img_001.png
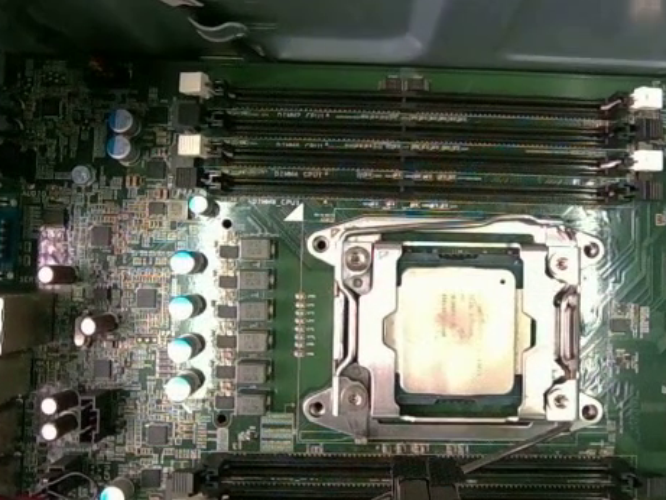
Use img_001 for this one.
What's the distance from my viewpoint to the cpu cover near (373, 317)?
0.189 m

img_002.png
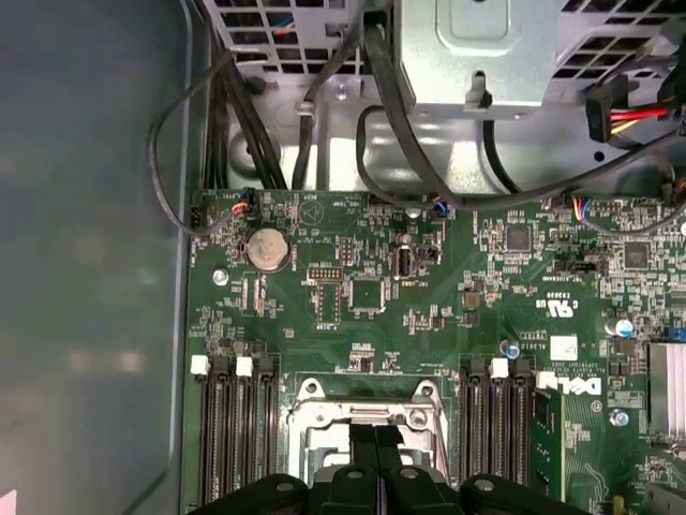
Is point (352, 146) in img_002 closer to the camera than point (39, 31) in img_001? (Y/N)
N

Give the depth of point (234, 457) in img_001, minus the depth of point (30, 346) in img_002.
0.085 m

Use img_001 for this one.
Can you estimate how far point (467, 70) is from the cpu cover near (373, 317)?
0.092 m

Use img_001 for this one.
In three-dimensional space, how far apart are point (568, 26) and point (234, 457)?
0.173 m

